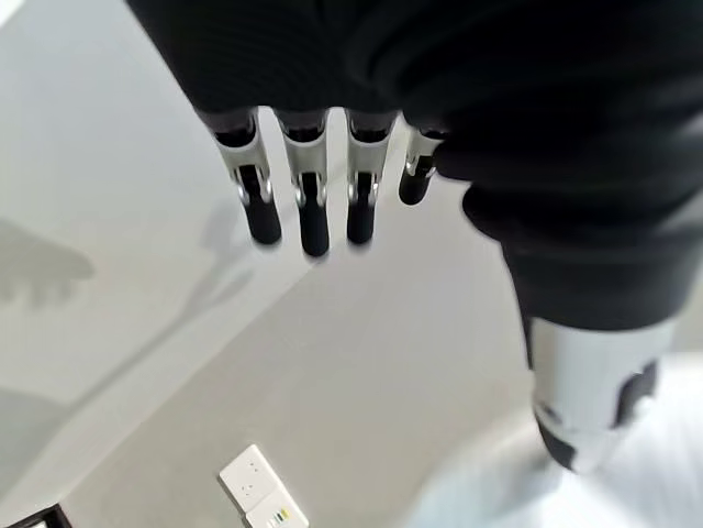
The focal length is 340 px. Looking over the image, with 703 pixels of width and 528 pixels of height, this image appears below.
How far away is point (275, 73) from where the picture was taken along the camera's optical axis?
3.21 inches

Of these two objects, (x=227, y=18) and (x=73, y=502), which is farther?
(x=73, y=502)

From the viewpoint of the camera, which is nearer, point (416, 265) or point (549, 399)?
point (549, 399)

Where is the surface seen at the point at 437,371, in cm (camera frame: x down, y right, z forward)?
(15.4, 13.9, 59.6)

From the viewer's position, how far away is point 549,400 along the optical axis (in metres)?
0.084

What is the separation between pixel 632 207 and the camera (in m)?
0.052

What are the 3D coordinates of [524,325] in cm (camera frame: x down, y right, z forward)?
(1.0, 3.8, 7.9)

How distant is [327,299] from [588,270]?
0.598m

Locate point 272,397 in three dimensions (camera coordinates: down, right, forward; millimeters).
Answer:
(214, -159, 637)

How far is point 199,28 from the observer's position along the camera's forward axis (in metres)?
0.069

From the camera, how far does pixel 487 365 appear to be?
1.914ft

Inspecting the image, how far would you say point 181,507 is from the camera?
2.087ft

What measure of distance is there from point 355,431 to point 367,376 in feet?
0.318

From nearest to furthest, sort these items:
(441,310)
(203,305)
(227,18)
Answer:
1. (227,18)
2. (203,305)
3. (441,310)

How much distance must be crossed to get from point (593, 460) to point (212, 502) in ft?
2.365

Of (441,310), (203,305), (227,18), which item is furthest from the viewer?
(441,310)

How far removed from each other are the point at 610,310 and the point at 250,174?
13.1 centimetres

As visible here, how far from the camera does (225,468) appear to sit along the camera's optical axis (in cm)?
63.3

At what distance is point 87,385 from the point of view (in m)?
0.399

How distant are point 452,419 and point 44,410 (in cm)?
55.1

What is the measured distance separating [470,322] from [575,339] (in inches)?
21.79

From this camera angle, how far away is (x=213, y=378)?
2.164 feet

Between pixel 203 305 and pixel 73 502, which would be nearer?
pixel 203 305
